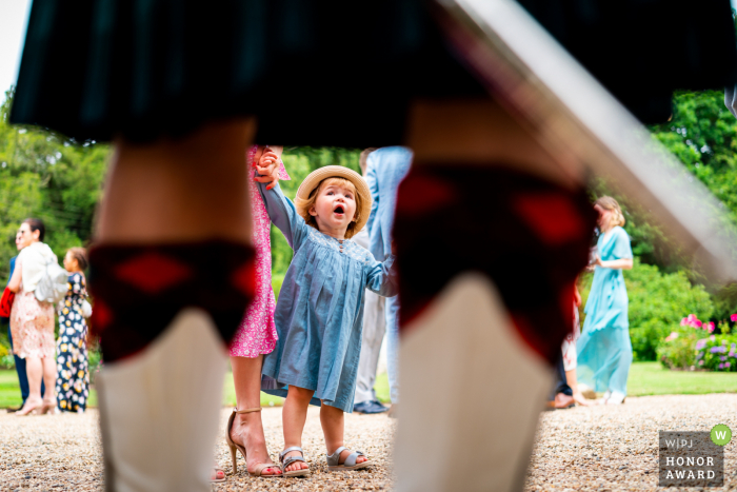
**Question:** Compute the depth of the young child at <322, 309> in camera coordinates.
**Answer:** 280.0 cm

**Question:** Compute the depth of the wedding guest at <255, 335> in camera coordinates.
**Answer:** 267.7 cm

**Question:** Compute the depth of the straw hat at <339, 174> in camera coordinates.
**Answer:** 304.9 cm

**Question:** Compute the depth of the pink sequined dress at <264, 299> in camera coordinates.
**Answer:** 276.3 cm

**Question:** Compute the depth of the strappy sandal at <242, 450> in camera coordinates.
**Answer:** 266.5 cm

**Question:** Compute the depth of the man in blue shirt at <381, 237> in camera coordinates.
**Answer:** 381.8 cm

